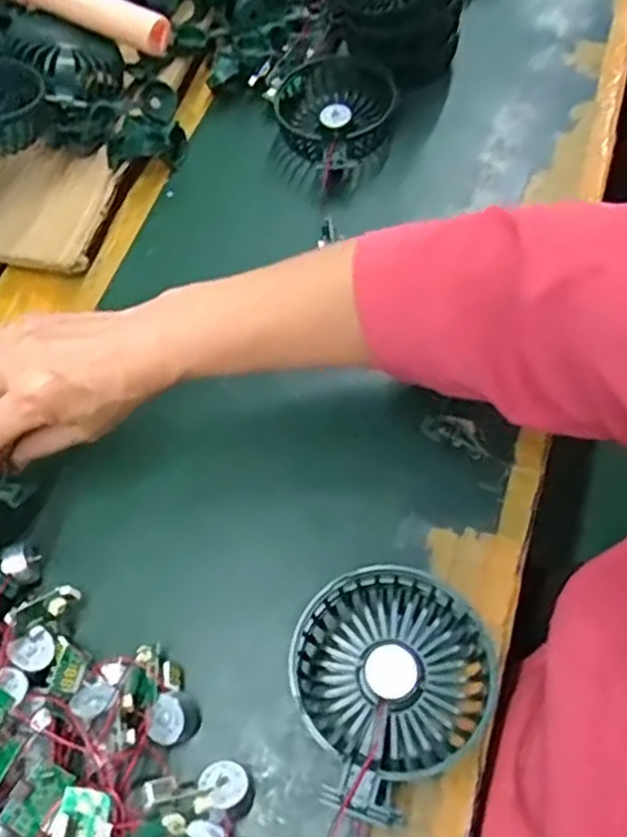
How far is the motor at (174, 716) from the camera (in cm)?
36.2
